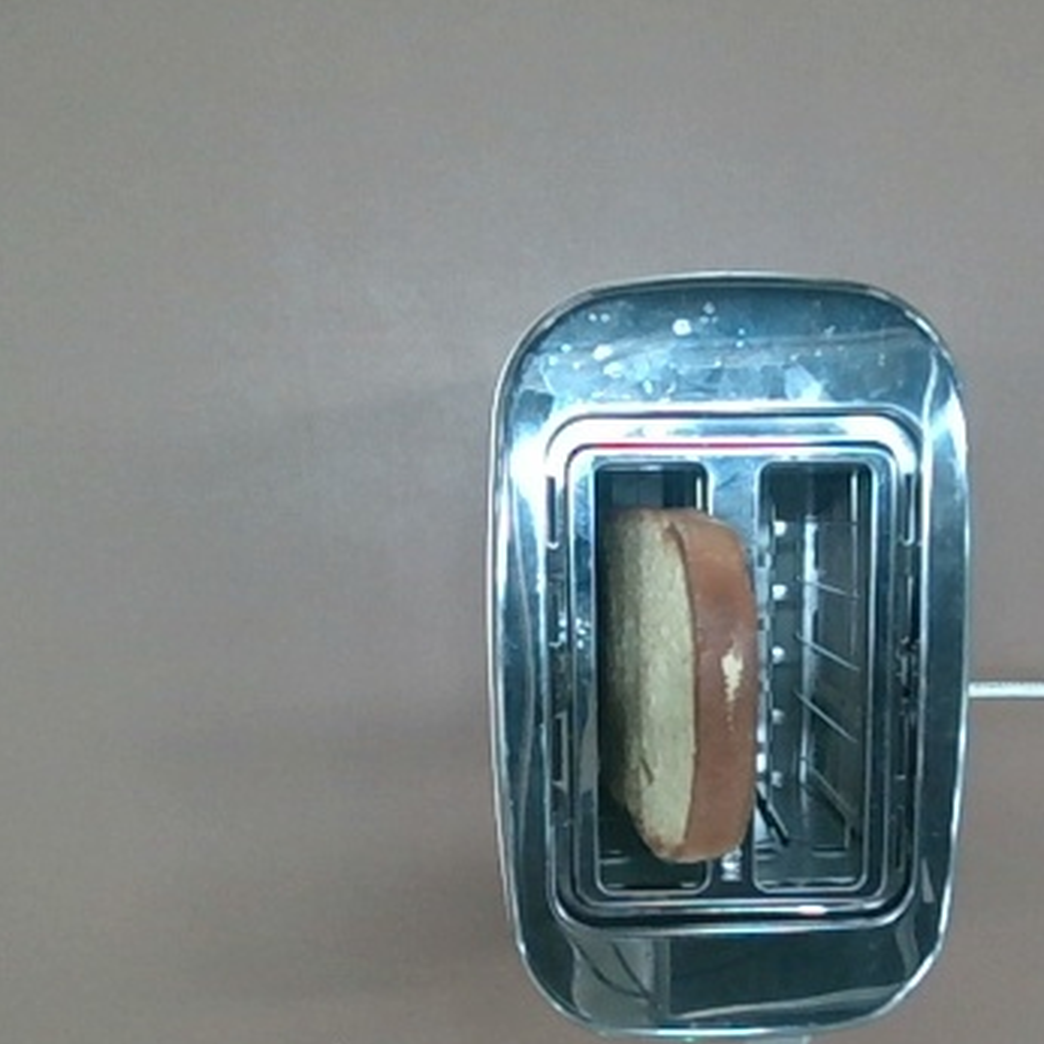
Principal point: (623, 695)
Tell me the coordinates of the bread slice in the camera's frame of reference, where the axes are x right, y down, z forward, in cm.

(1.6, -2.6, 32.9)

Can you work out the 3D position of the toaster relative to the camera? Please use x right, y down, z forward and give the numbers in cm.

(4.8, -9.0, 36.1)

